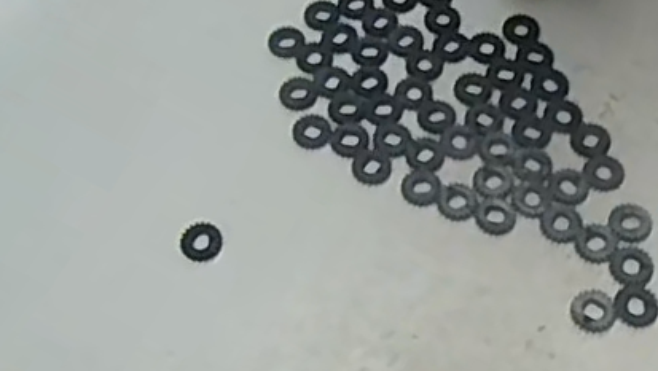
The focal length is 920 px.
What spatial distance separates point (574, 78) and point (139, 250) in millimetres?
129

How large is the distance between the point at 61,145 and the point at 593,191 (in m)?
0.145

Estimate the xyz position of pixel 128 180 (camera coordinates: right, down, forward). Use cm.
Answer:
(-5.4, -0.1, 25.2)

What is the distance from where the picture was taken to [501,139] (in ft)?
0.823

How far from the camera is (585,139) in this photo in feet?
0.818

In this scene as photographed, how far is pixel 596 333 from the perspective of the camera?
0.223 meters

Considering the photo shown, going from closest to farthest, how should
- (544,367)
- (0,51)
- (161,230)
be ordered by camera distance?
(544,367), (161,230), (0,51)

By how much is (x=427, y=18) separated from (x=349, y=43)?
2.5cm

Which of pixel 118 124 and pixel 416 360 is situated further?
pixel 118 124

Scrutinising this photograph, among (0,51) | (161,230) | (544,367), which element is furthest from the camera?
(0,51)

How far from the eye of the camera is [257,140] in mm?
256

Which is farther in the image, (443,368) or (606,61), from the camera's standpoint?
(606,61)

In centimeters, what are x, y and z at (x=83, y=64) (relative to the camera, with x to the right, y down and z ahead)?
(-7.1, -3.5, 27.1)

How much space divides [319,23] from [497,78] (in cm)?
5.6

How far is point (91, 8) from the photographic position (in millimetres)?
283

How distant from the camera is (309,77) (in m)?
0.265

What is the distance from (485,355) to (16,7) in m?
0.175

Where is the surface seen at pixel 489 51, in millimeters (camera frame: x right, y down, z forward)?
(47, -39, 265)

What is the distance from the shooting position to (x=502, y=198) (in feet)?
0.797

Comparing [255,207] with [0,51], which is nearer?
[255,207]

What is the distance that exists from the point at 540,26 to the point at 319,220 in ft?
0.291

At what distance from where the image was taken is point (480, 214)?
24.1 cm

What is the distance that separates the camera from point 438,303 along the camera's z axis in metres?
0.232
